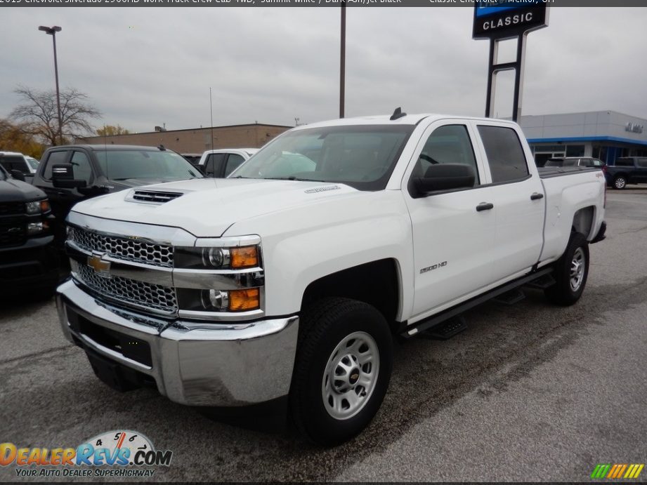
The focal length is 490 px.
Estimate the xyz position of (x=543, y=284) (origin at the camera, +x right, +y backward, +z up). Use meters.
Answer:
(2.25, -4.96, -0.43)

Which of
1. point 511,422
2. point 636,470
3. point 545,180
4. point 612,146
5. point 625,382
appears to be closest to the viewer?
point 636,470

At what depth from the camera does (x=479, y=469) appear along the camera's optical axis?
253cm

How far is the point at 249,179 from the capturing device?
3.63 meters

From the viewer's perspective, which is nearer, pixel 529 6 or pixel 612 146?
pixel 529 6

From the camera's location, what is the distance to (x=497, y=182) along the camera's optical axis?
4002 millimetres

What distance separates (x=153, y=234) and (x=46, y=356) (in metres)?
2.42

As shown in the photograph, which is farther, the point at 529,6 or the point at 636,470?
the point at 529,6

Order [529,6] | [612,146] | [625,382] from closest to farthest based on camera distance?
1. [625,382]
2. [529,6]
3. [612,146]

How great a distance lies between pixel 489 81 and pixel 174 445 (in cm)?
1290

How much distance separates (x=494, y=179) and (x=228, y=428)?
9.13ft

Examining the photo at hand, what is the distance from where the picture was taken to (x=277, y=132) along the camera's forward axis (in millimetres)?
38708

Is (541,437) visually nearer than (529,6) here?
Yes

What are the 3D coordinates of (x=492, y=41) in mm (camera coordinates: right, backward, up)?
(4548, -13044, 5414)

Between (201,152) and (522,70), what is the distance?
31783 millimetres

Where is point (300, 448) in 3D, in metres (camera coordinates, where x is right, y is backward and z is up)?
(-0.13, -2.75, -1.17)

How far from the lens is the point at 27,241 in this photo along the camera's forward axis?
5.02 meters

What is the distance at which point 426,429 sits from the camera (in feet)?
9.56

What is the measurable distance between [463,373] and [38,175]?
284 inches

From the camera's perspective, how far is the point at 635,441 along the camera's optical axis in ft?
9.08

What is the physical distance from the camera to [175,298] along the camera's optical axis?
7.63 feet

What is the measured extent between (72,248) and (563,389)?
11.2 ft

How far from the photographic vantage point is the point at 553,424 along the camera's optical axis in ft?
9.68
